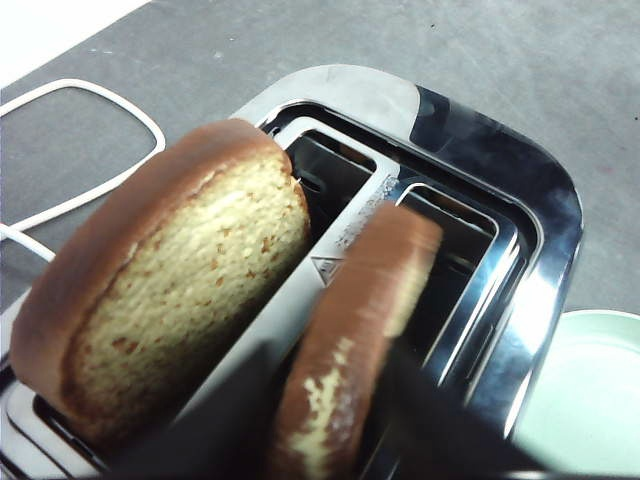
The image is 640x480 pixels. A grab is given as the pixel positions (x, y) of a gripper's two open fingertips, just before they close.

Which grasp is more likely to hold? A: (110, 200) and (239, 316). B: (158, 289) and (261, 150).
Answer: A

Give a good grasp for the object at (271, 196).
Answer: [[107, 191], [261, 312]]

